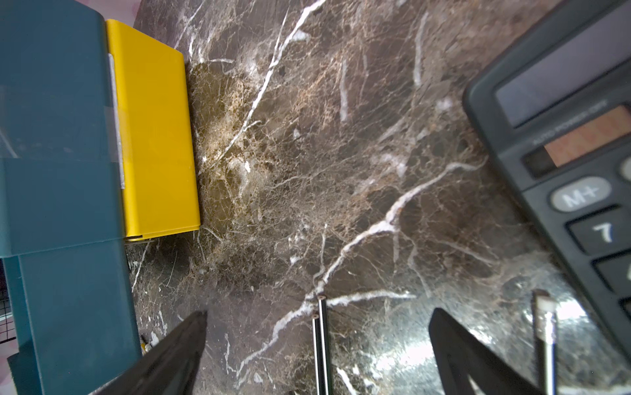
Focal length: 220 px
Is the pointing axis of your fingers within 50 mm of the black calculator? Answer yes or no.
no

Should the TCP slide left or right to align with the yellow lowest drawer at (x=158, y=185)?
left

How far is the yellow lowest drawer from me, looking through this camera?
approximately 227 mm

Suppose you drive the end effector forward by 20 mm. Would you still come up short of the black calculator? Answer yes or no.
yes

